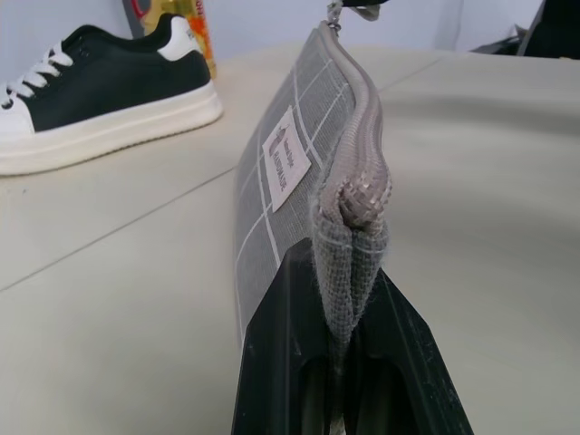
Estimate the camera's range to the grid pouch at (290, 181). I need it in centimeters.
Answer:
I'd estimate 13.3 centimeters.
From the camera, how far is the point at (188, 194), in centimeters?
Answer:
It's about 28.1 centimeters away.
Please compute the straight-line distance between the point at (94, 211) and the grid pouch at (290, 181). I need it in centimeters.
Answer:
Best guess: 20.3 centimeters.
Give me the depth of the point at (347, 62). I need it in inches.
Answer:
5.1 inches from the camera.
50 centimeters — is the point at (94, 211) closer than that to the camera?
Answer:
Yes
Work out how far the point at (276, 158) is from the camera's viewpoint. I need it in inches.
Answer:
I'd say 6.0 inches.
